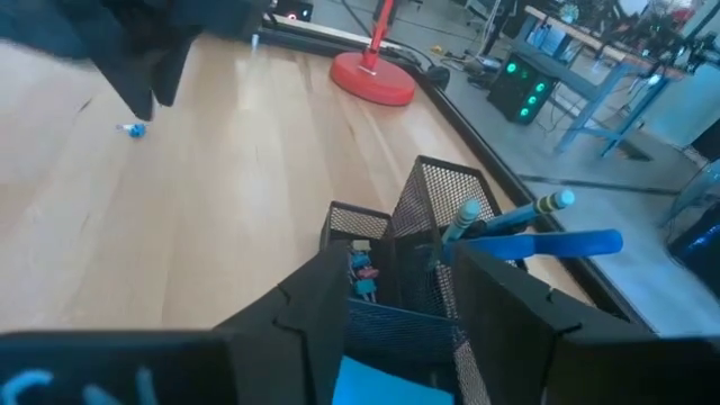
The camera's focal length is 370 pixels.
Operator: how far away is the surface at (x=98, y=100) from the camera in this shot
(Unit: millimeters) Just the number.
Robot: 369
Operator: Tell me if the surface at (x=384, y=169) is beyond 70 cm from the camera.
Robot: no
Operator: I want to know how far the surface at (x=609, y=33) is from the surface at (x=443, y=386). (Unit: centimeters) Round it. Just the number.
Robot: 365
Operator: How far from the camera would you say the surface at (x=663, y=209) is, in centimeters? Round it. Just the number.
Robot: 297
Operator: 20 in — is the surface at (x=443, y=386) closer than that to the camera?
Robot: yes
